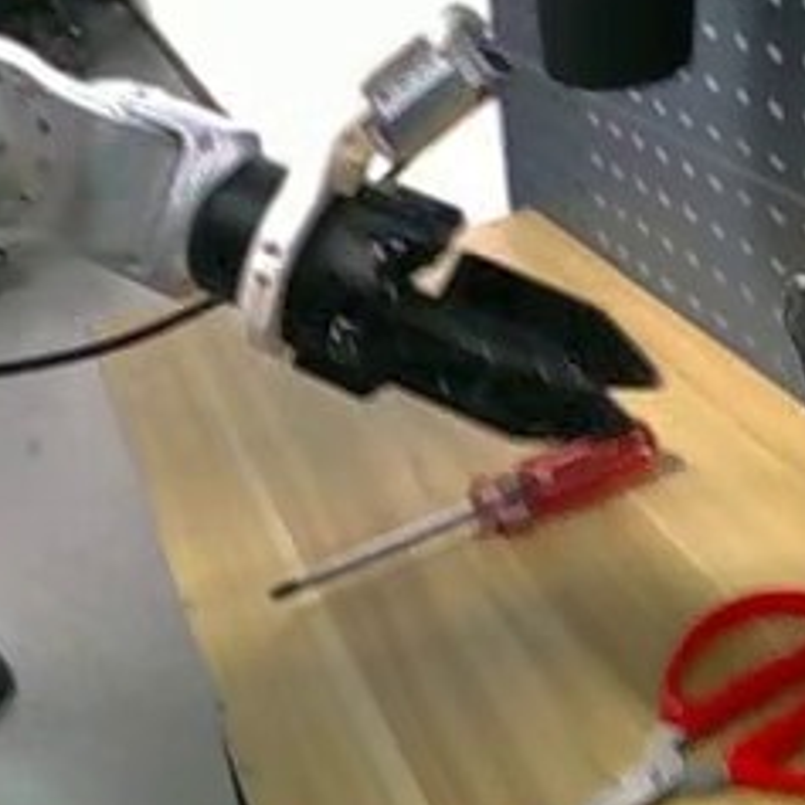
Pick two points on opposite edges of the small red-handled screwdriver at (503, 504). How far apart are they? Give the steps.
True span ≈ 17.9 cm
Opposite edges: (274, 598), (658, 441)
Span in pixels = √((658 − 274)² + (598 − 441)²) = 415 px
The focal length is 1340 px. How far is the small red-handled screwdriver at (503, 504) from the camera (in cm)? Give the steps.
Distance = focal length × true span / span in pixels = 1340 × 17.9 / 415 = 57.8 cm
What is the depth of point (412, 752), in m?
0.455
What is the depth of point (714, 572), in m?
0.503
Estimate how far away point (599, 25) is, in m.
0.517
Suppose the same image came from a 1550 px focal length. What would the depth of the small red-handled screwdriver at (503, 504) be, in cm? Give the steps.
Distance = focal length × true span / span in pixels = 1550 × 17.9 / 415 = 66.9 cm
